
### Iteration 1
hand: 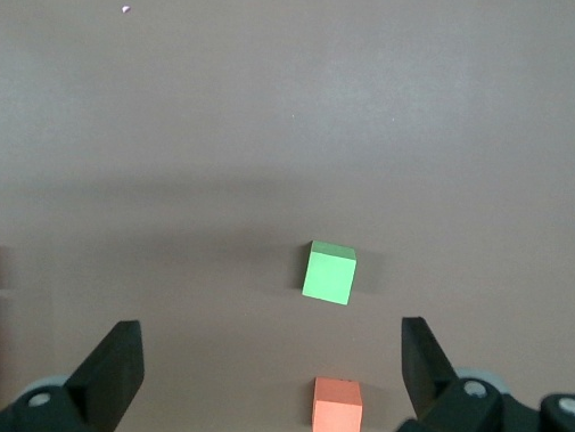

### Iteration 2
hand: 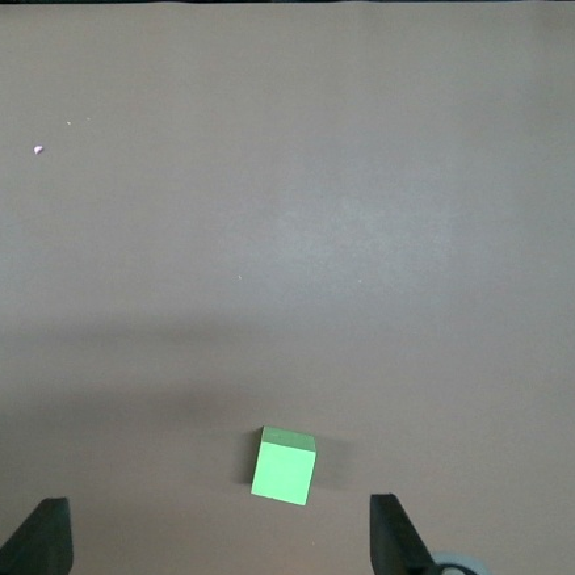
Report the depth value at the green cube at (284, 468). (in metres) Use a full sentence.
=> The image puts the green cube at (284, 468) at a depth of 0.543m.
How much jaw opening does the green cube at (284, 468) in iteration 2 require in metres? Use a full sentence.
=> To fit around the green cube at (284, 468) in iteration 2, the fingers should spread 0.062m.
